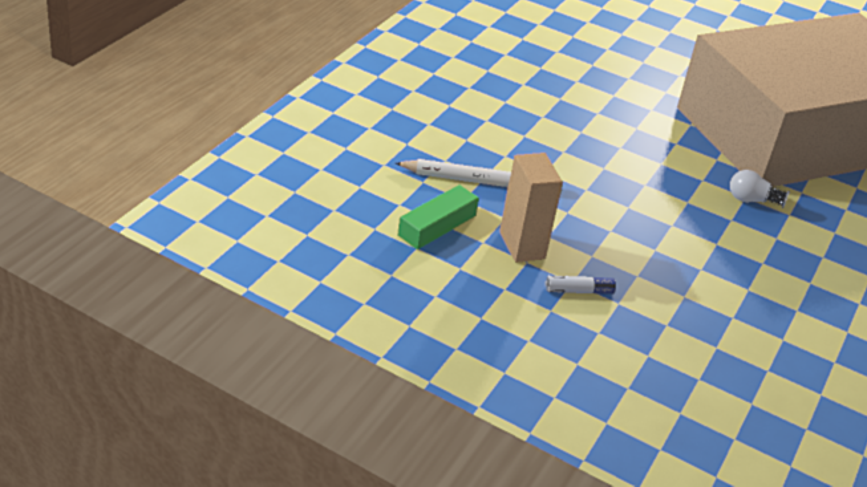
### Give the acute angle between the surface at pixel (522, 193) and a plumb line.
approx. 1°

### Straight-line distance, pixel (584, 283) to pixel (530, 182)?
approx. 76 mm

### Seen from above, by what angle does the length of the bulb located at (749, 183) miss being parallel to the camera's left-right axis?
approx. 25°

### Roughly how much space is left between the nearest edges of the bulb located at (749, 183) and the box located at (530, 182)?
approx. 160 mm

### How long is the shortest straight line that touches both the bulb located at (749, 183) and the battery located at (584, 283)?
approx. 144 mm

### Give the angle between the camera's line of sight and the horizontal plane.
approx. 40°

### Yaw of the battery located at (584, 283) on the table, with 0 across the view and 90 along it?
approx. 5°

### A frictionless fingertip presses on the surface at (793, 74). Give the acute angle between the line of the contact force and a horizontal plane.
approx. 90°

